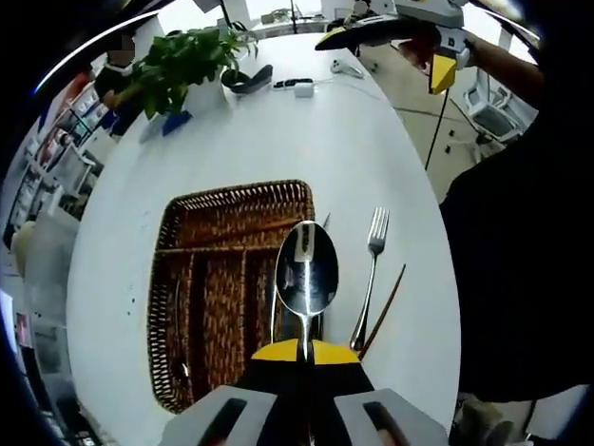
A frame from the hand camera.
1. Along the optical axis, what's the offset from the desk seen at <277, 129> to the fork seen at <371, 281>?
-16.8cm
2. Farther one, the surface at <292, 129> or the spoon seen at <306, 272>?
the surface at <292, 129>
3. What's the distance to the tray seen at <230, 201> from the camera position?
32.1cm
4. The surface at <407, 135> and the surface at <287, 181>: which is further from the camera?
the surface at <407, 135>
